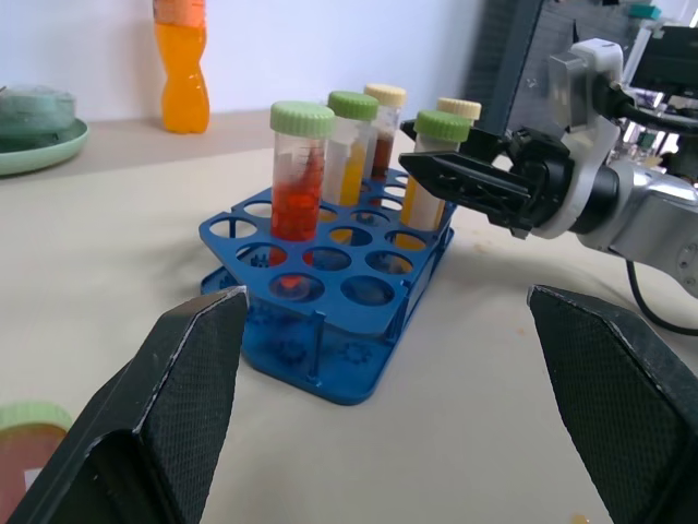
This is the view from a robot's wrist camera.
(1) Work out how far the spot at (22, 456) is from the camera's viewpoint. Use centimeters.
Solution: 13.9 cm.
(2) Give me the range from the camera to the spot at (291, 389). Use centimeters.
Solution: 21.2 cm.
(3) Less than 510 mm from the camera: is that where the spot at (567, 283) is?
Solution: Yep.
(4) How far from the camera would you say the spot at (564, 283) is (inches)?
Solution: 13.5 in.
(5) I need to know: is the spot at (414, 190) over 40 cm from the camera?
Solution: Nope.
